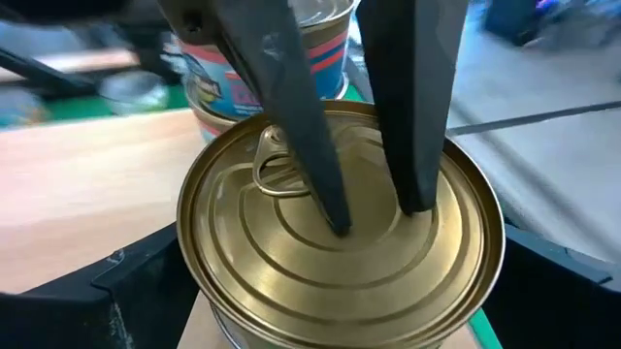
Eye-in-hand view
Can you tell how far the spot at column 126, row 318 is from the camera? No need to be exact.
0.06 m
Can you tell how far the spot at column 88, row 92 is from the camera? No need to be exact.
0.33 m
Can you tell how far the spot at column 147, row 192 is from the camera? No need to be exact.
0.25 m
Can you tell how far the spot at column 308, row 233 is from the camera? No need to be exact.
0.08 m
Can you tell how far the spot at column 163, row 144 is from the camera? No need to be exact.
0.28 m
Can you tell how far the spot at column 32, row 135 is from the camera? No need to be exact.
0.29 m
